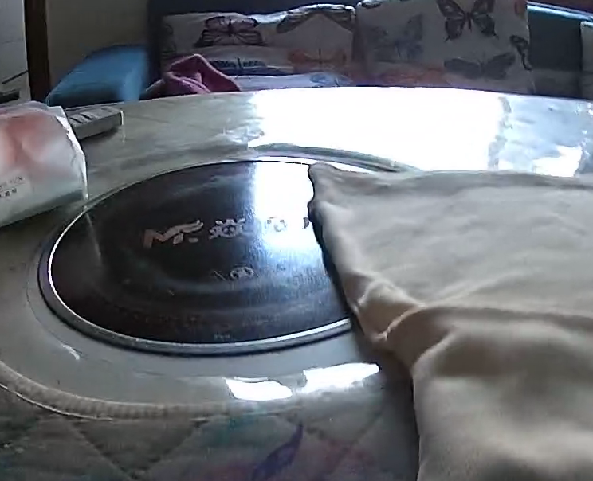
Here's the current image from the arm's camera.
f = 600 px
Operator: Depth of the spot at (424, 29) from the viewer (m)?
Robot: 1.963 metres
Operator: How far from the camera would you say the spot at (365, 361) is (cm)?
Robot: 24.7 centimetres
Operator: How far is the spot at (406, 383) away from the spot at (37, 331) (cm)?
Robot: 18.1 centimetres
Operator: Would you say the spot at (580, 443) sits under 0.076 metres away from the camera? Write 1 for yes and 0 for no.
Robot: 0
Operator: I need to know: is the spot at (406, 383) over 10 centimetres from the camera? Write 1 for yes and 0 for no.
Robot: 1
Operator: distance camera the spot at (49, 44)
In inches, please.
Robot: 78.6 inches
